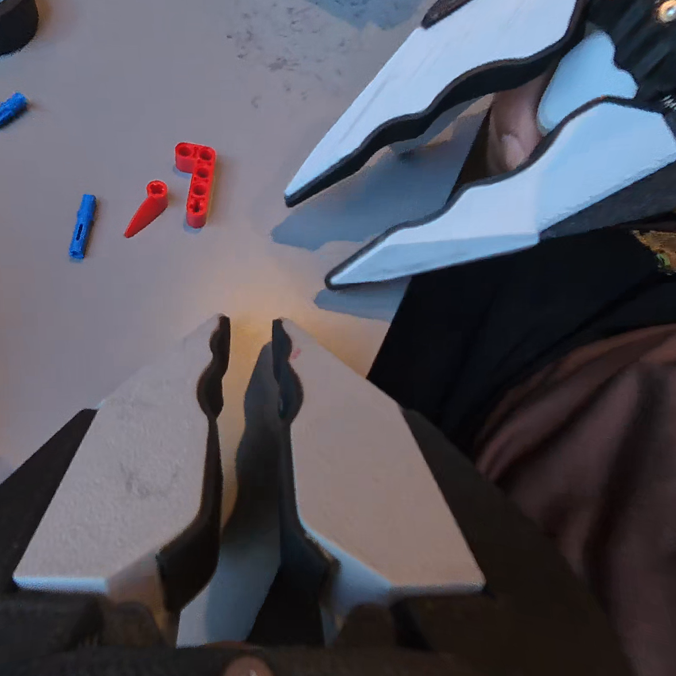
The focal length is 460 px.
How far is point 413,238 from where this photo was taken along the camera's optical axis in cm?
15.6

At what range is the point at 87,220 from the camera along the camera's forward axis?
150 millimetres

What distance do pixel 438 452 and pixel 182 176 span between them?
0.469 feet

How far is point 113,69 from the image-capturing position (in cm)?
18.3

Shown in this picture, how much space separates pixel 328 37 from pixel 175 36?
0.070 metres

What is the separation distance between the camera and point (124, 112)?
6.98 inches

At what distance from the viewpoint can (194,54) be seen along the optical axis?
19.9 centimetres

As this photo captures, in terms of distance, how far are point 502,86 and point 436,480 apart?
0.138m

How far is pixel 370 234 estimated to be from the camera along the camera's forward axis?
191 millimetres

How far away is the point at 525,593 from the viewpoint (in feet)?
0.219

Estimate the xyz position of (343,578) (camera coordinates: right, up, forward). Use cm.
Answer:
(0.0, -3.5, 6.6)

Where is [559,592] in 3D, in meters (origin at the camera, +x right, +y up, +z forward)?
(0.029, -0.035, 0.068)

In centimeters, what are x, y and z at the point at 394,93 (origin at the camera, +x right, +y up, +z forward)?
(1.6, 7.6, 15.5)

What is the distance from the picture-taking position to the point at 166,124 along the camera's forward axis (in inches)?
7.13

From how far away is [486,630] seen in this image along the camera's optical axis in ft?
0.200

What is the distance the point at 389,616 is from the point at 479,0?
169 mm
